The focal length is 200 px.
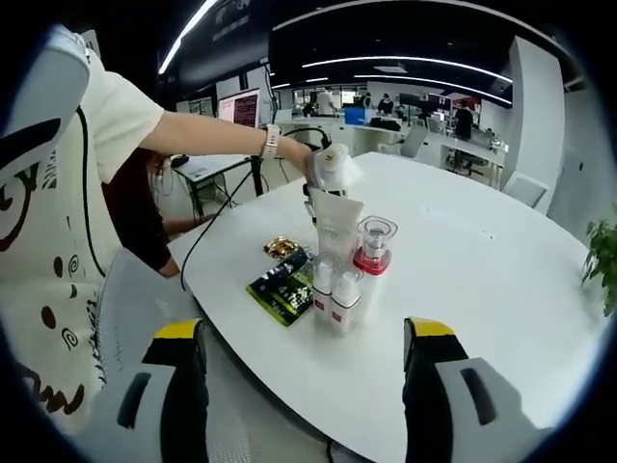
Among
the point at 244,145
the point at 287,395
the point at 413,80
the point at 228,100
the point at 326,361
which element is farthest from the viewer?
the point at 413,80

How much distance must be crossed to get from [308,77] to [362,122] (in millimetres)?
3213

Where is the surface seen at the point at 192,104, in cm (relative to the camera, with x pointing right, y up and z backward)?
(-313.2, 351.1, -417.3)

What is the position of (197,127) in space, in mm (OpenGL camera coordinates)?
(-174, 167, -263)

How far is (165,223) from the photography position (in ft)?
2.560

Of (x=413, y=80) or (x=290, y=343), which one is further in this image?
(x=413, y=80)

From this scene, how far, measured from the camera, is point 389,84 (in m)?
3.921

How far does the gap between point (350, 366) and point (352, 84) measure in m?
5.782

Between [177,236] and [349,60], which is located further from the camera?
[349,60]

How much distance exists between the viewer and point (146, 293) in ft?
0.748

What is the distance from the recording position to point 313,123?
2735 millimetres

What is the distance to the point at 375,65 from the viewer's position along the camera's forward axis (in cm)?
366.5

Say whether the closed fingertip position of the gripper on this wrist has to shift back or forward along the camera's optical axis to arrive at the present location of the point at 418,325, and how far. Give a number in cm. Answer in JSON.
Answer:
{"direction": "back", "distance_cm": 4.2}

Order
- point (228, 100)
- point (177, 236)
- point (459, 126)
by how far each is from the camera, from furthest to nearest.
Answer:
1. point (459, 126)
2. point (177, 236)
3. point (228, 100)

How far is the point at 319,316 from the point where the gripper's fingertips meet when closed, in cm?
16.5

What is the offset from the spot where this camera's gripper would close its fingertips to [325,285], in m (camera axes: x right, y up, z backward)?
(0.011, -0.008, -0.103)

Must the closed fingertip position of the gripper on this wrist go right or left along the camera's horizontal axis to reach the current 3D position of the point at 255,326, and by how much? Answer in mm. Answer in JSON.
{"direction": "left", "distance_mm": 89}

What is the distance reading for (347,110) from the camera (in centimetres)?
246.2

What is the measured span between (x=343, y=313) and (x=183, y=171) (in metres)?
0.702

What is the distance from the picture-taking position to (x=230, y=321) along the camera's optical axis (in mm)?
293

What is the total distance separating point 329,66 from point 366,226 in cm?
571.2

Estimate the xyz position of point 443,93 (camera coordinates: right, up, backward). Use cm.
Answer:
(348.8, 350.9, -334.7)

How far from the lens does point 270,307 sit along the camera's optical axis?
315mm

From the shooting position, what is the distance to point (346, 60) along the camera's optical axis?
145.13 inches

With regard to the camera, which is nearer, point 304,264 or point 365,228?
point 365,228

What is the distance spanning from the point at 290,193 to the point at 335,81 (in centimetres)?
527.0

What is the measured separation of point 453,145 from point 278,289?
252.2cm
